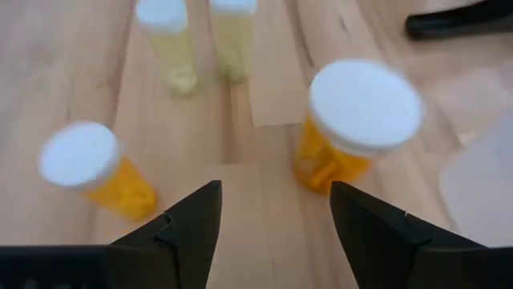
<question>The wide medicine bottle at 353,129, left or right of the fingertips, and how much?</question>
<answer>2.7 centimeters right.</answer>
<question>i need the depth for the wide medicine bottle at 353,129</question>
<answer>That's 9.9 centimeters.</answer>
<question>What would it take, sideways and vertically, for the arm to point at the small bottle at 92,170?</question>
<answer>About 6.8 centimeters left and 1.6 centimeters up.</answer>
